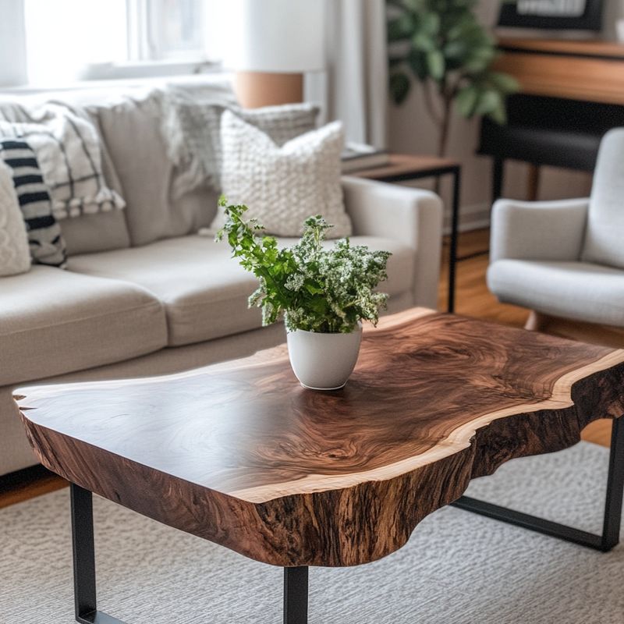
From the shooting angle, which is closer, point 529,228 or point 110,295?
point 110,295

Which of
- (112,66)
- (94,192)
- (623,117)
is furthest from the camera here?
(623,117)

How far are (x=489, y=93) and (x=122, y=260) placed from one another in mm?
2304

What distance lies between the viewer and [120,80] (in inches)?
154

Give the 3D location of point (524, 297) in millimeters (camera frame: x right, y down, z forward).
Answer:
(686, -47, 3328)

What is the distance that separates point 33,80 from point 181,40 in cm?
76

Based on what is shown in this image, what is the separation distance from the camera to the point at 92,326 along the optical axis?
2.51 meters

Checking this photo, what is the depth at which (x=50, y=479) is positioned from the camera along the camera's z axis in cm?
257

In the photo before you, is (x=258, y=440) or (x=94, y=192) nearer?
(x=258, y=440)

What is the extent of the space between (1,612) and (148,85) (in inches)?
82.9

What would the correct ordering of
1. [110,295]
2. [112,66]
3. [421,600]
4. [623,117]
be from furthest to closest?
[623,117], [112,66], [110,295], [421,600]

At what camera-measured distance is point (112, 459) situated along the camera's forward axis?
160cm

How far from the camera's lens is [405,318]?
2396 millimetres

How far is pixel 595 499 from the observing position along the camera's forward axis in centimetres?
251

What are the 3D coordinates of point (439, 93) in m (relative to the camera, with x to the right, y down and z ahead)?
(0.60, -1.04, 4.89)

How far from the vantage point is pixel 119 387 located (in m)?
1.90

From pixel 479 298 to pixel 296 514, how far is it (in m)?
2.96

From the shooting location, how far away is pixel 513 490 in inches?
100

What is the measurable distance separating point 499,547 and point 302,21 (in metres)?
2.31

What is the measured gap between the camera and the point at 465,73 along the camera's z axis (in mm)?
4836

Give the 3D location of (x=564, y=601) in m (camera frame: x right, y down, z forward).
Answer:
(0.50, 0.57, 2.03)

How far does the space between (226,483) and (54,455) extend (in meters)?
0.39

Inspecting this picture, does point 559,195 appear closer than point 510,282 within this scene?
No
